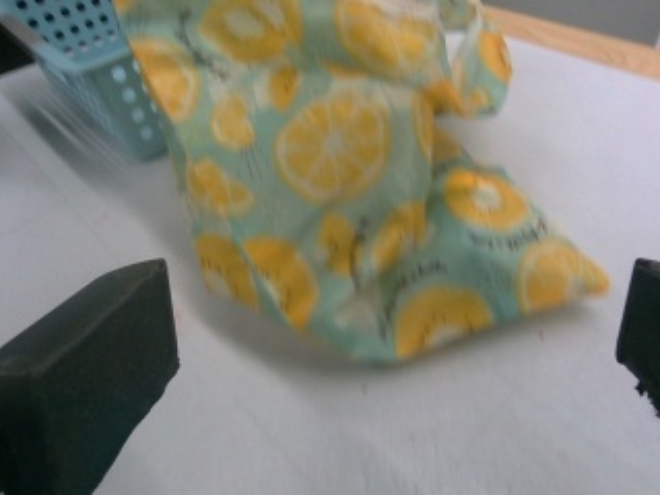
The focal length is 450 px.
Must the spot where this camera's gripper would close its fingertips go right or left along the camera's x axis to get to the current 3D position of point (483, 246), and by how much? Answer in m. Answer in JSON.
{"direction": "right", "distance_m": 0.058}

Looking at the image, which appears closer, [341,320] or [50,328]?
[50,328]

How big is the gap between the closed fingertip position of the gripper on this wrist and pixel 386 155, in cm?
9.8

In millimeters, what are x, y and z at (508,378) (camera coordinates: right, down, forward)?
(82, 60, 202)

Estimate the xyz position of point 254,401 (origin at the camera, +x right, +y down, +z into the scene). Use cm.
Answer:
(-3.5, 7.2, 21.2)

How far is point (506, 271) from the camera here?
20.5 centimetres

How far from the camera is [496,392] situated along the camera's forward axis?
19.8 centimetres

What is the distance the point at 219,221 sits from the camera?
0.654 ft

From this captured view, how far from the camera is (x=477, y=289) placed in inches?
8.12

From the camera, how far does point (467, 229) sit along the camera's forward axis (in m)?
0.21

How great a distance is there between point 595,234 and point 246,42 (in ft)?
0.70

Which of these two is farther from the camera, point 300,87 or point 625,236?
point 625,236

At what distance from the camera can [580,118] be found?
317 mm

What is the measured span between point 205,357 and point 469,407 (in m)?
0.13

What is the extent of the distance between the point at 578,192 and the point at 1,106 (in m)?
0.50

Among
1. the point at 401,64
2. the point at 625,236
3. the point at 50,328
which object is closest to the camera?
the point at 50,328

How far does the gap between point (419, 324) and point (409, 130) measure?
88 mm

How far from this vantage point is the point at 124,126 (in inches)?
12.67

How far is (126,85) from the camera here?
1.001ft

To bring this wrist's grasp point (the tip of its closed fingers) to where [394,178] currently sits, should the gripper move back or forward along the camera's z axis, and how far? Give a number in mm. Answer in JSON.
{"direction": "forward", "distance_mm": 88}

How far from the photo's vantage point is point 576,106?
0.33 m

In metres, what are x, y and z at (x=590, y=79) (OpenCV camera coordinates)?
(0.212, -0.136, 0.350)

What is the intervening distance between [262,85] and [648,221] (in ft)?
0.75

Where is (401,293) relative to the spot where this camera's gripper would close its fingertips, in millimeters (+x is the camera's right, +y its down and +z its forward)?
(19, 15, 96)

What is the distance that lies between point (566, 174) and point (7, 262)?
36.4 centimetres

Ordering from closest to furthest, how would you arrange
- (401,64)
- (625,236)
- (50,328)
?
(50,328)
(401,64)
(625,236)

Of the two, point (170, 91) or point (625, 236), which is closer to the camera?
point (170, 91)
